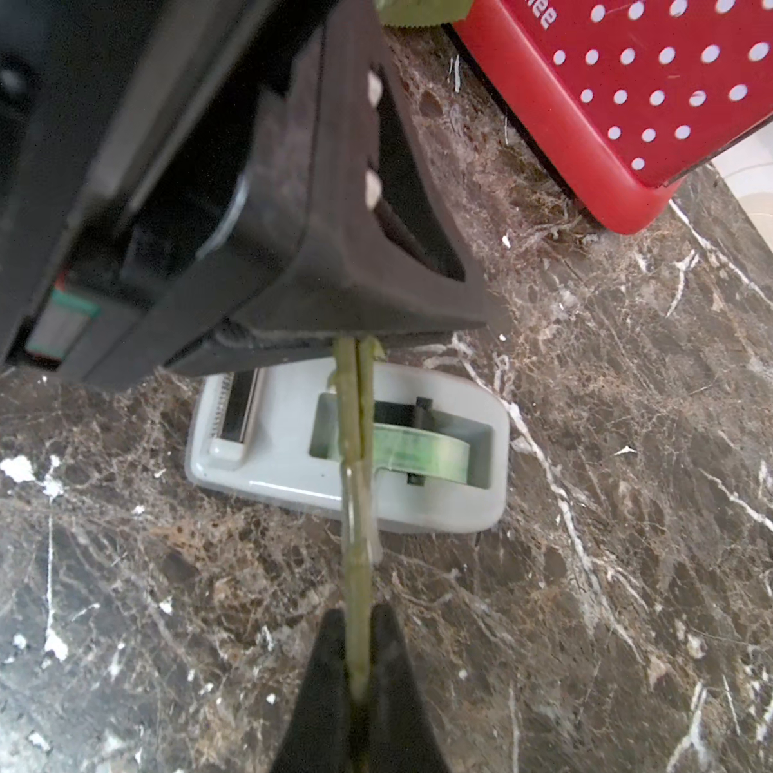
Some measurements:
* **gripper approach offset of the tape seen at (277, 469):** 2.0in
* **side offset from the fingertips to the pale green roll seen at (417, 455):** Right 0.7in
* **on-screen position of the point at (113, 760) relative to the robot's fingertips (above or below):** Below
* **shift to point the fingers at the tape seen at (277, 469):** Left 1.1in / up 0.1in
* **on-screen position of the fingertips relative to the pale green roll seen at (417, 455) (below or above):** Below
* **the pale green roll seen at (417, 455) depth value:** 5.6in
